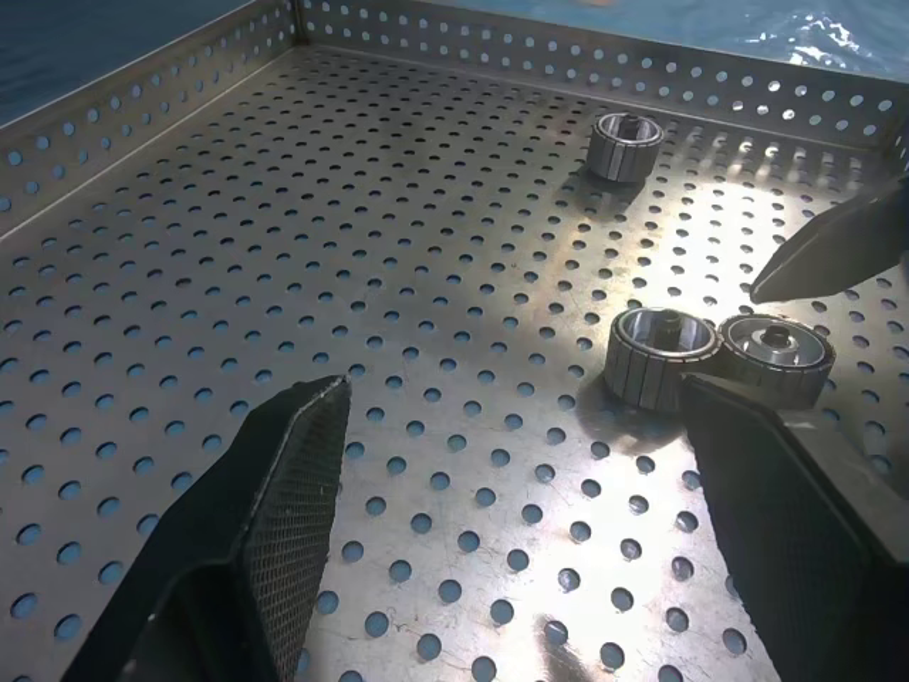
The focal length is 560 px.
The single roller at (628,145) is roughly 3.5cm across.
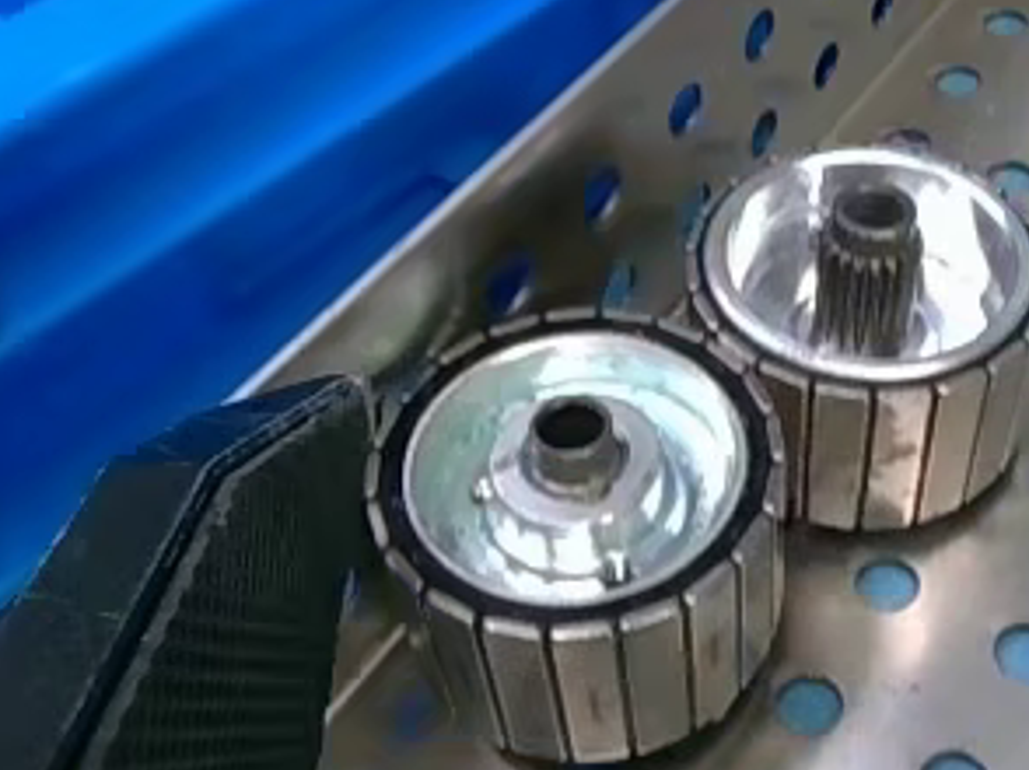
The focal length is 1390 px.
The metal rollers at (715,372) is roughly 3.0cm across.
